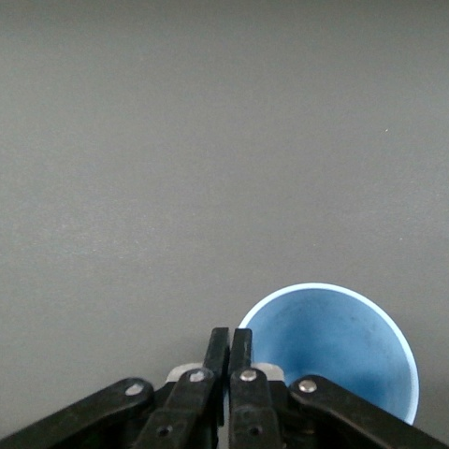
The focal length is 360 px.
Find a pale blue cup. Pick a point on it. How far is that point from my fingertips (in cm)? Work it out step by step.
Where the fingertips would meet: pixel (232, 365), depth ≈ 16.4 cm
Pale blue cup: pixel (322, 329), depth ≈ 19.6 cm
Forward = object depth - fingertip depth = 19.6 - 16.4 = 3.2 cm
Right of the fingertips ≈ 4.6 cm
Down from the fingertips ≈ -0.7 cm
Distance = √(forward² + right² + down²) = √(3.2² + 4.6² + (-0.7)²) = 5.6 cm
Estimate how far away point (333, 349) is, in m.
0.202
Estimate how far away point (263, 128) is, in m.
0.289
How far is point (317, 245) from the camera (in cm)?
26.9
